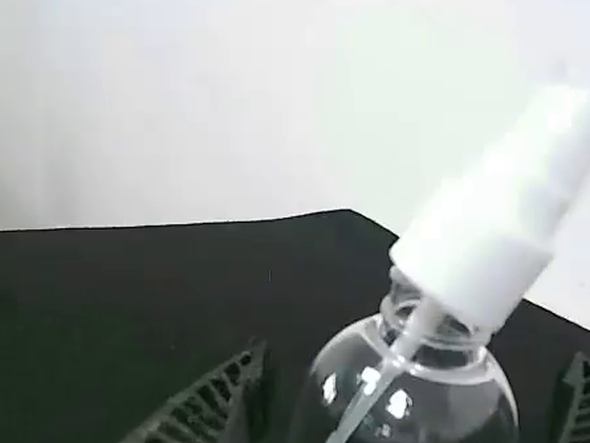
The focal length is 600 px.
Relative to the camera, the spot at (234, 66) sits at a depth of 28.3 inches.
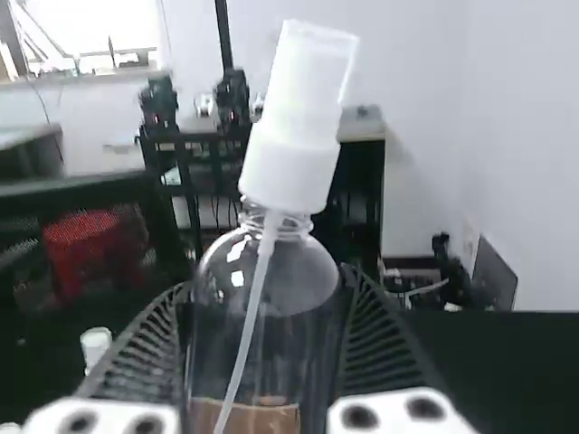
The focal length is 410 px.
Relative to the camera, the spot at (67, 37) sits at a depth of 80.8 inches.
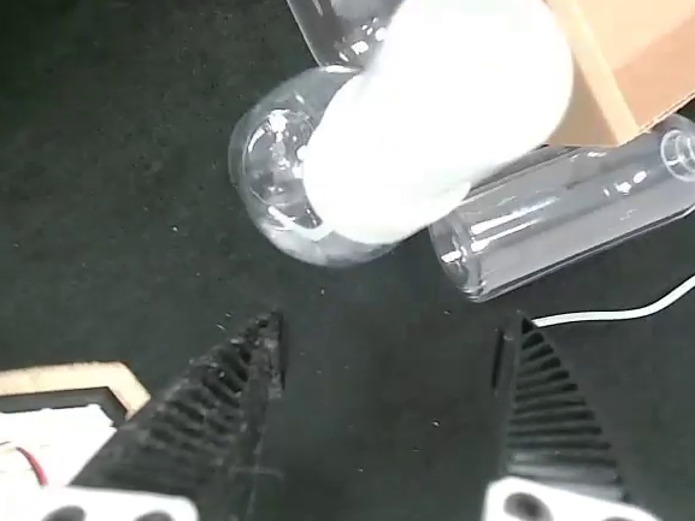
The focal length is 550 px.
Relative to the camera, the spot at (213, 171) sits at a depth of 7.3 inches.
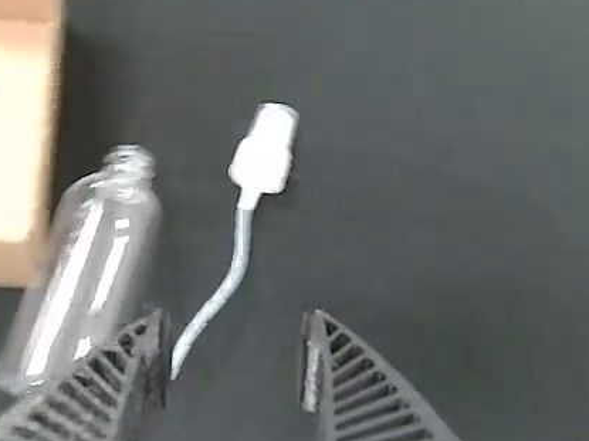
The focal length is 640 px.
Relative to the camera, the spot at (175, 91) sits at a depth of 12.1 inches.
